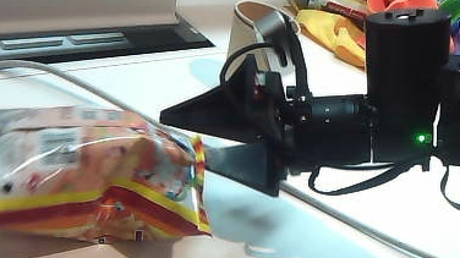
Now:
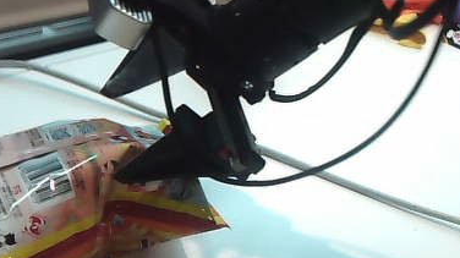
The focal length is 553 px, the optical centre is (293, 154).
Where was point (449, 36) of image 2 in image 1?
hidden
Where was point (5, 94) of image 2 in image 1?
[21, 92]
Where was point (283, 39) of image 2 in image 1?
moved
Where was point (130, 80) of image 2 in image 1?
moved
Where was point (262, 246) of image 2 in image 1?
out of view
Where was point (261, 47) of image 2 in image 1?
moved
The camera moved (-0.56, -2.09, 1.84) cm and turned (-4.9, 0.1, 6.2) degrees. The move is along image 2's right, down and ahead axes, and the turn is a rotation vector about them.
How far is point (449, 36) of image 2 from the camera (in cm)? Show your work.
Same point in image 1: hidden, so can't triangulate
Estimated depth ≈ 89.7 cm
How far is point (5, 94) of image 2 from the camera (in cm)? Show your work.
Same point in image 1: (21, 92)
Lens distortion: small
With the camera's turn undone = (21, 92) rotated by (4.9, -0.1, -6.2) degrees = (9, 74)
Disparity in y = 74 - 94 = -20 px
Pixels from centre = 74 - 154 = -80 px
Depth = (focal length × move down - pixels from centre × move ahead) / disparity = (553 × (-2.09) - (-80) × 1.84) / (-20) = (-1155.77 - (-147.2)) / (-20) = -1008.57 / (-20) = 50.4 cm
